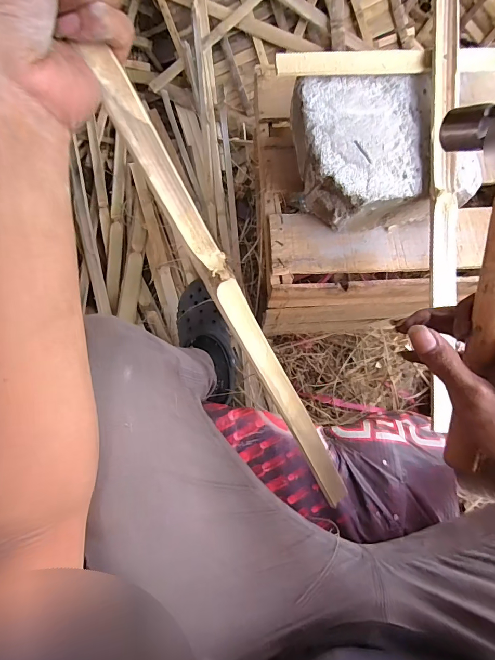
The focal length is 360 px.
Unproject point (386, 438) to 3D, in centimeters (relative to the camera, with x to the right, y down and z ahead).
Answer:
(20.7, 16.2, 52.9)

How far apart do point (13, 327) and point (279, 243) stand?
369 mm

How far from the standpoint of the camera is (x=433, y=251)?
15.56 inches

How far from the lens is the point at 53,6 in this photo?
0.15m

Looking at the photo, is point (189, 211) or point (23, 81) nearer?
point (23, 81)

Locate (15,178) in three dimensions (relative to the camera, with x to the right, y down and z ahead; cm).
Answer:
(-10.7, -7.0, 16.4)

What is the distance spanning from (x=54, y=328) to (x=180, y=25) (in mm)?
986

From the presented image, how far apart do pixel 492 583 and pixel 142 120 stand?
1.623ft

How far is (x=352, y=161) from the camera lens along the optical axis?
413 millimetres

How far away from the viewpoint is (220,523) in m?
0.31

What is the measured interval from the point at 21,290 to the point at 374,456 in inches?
19.41

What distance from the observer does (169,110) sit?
0.84 metres

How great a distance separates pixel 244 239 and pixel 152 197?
0.23 meters

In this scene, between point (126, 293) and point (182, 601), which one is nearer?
point (182, 601)

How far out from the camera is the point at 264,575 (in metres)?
0.33

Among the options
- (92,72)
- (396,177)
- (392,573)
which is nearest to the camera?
(92,72)

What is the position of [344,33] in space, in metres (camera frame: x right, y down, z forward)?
(0.212, -0.651, 0.778)

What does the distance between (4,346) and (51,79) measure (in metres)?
0.13

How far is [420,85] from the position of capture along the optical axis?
428 millimetres

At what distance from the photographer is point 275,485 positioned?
0.50 metres

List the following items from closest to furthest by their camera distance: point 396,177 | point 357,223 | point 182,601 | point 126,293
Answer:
point 182,601
point 396,177
point 357,223
point 126,293

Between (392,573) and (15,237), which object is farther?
(392,573)

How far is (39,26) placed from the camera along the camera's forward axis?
149 mm
